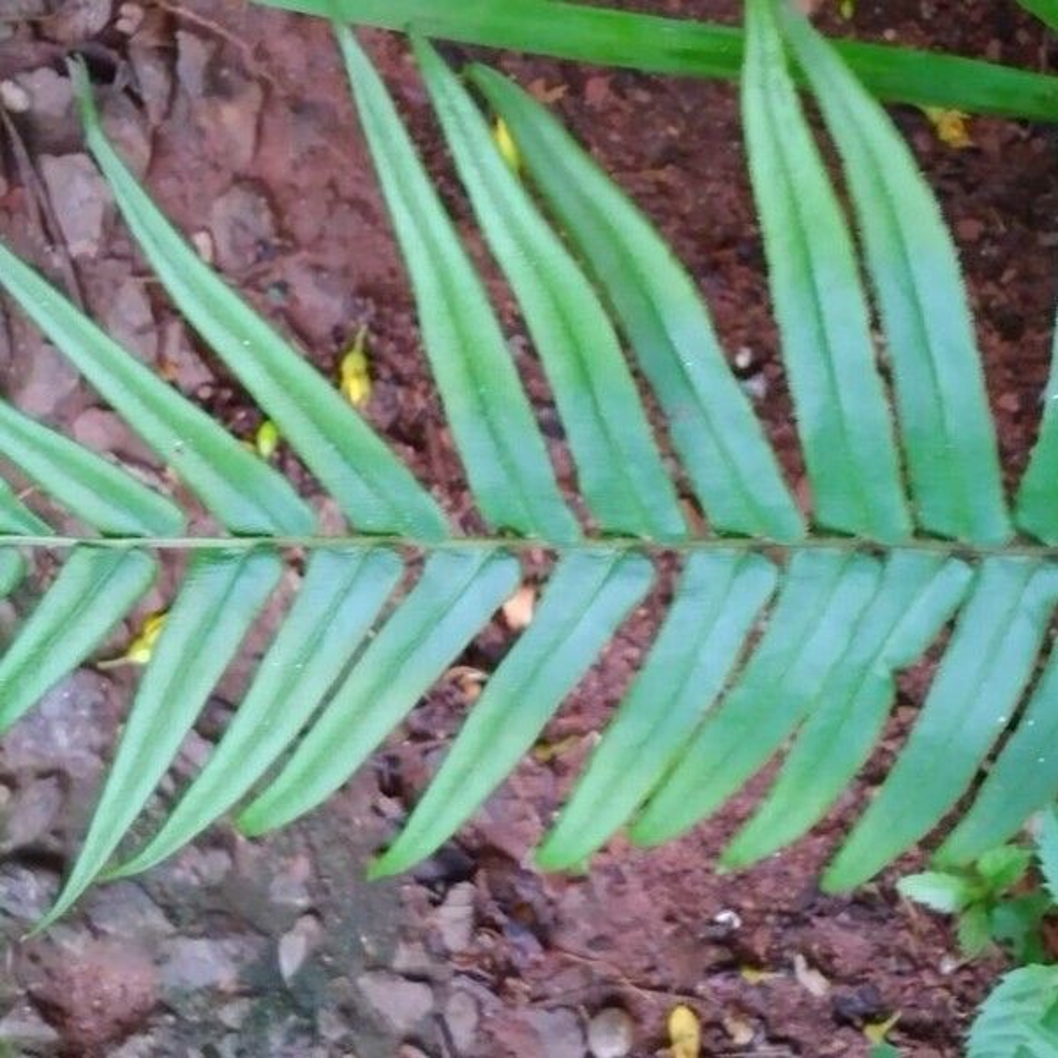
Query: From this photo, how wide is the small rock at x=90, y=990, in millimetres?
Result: ~19 millimetres
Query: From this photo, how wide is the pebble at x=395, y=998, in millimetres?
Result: ~8 millimetres
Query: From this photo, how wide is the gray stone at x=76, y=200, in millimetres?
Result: ~10 millimetres
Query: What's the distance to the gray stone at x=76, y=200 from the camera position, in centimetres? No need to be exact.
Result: ~40 centimetres
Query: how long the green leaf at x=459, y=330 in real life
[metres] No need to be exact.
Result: ~0.07 metres
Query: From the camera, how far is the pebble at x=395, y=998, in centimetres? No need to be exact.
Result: ~40 centimetres
